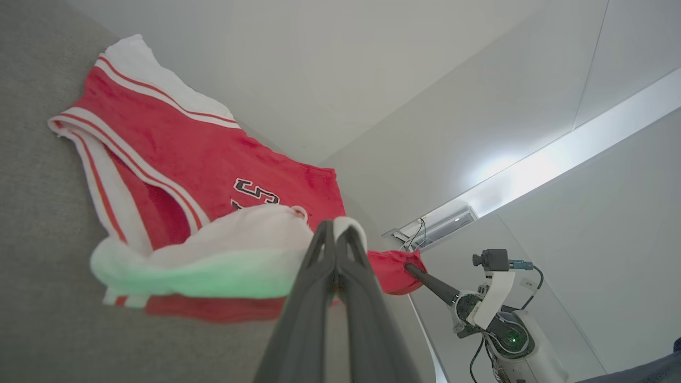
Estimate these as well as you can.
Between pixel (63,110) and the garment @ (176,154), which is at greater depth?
The garment @ (176,154).

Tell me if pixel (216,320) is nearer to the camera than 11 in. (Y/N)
Y.

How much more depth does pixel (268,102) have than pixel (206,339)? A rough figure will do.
16 in.

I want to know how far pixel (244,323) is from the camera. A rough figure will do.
8 in.

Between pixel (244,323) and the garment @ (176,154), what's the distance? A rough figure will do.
7 in.

